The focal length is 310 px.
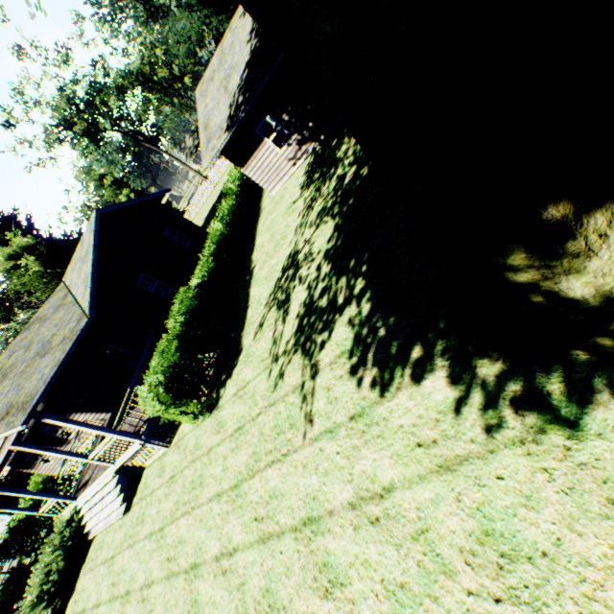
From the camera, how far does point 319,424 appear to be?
6.09m

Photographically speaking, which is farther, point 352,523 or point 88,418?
point 88,418

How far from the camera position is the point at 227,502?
285 inches

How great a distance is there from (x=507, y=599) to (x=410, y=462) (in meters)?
1.58

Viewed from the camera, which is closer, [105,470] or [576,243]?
[576,243]

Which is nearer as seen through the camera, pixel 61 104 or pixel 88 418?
pixel 88 418

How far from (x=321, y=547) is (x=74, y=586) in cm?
1488

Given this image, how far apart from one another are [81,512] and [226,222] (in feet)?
51.1

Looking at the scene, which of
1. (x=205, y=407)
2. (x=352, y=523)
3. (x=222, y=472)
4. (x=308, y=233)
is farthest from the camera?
(x=308, y=233)

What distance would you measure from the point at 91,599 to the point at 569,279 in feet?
54.1

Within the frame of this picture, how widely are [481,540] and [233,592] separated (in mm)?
4982

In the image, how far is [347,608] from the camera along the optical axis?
4.10 meters

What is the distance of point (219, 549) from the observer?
6703 millimetres

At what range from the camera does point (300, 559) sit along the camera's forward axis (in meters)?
5.00

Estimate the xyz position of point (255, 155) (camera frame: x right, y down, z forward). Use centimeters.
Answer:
(-257, -756, 1536)

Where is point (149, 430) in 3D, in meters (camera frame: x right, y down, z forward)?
(-5.92, 4.62, 11.51)

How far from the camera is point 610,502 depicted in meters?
2.79

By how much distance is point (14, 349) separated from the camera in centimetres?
1364

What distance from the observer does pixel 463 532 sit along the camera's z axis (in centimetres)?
351

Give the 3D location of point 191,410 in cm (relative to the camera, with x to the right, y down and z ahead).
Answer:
(-362, 323, 962)

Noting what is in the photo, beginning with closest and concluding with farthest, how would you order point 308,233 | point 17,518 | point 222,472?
point 222,472, point 308,233, point 17,518

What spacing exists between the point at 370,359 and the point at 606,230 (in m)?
4.05

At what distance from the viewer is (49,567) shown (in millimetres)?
12812
